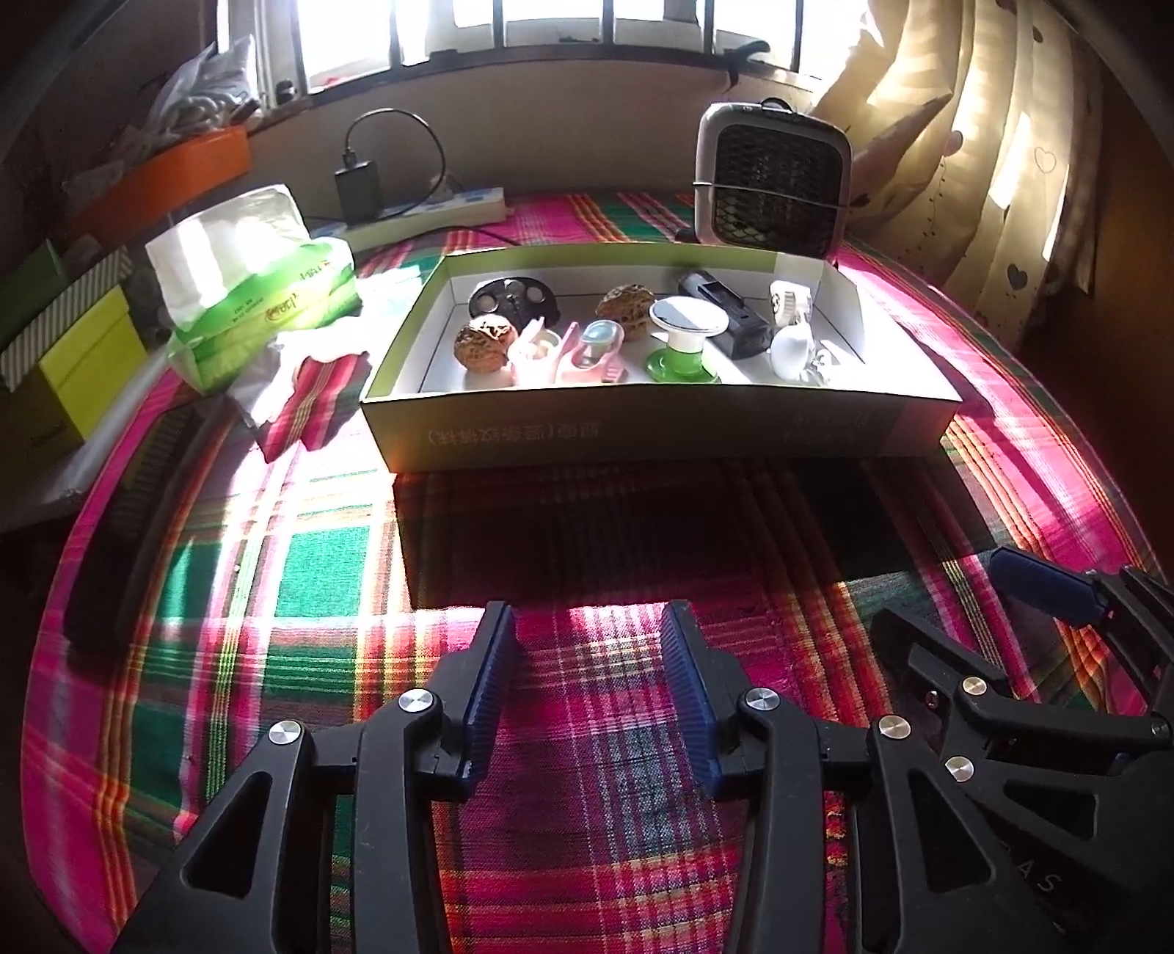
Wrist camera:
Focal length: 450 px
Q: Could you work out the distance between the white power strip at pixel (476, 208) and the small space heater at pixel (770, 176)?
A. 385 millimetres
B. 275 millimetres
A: B
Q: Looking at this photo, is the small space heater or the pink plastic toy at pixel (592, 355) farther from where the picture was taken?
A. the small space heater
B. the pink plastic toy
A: A
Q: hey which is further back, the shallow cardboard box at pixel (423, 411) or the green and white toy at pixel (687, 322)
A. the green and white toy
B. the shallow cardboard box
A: A
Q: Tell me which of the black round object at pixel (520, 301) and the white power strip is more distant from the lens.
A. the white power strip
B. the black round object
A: A
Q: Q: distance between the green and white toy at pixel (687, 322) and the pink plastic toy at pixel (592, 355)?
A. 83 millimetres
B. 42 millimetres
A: B
